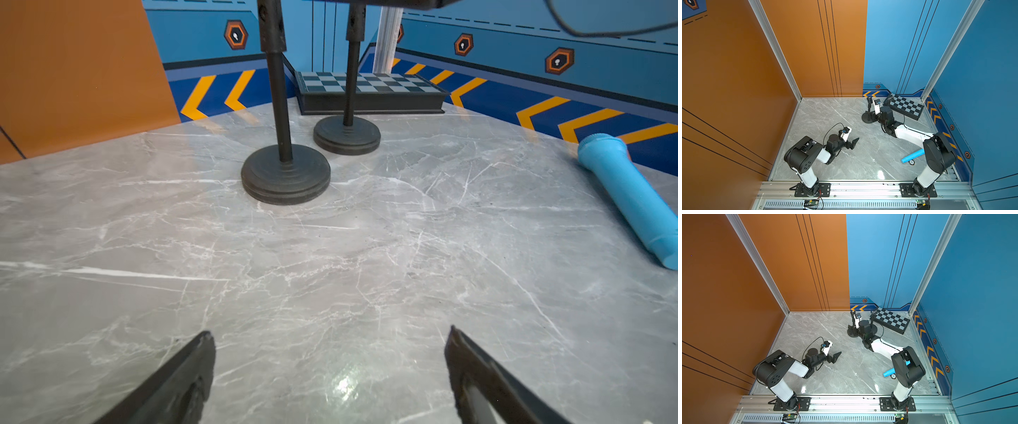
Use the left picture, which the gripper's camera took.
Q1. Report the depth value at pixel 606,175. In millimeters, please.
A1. 325 millimeters

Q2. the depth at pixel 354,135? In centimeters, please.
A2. 37 centimeters

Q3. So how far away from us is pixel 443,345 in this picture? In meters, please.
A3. 0.17 meters

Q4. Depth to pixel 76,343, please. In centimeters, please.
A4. 16 centimeters

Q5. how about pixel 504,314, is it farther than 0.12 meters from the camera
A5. yep

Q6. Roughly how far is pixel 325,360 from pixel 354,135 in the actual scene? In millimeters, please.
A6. 292 millimeters

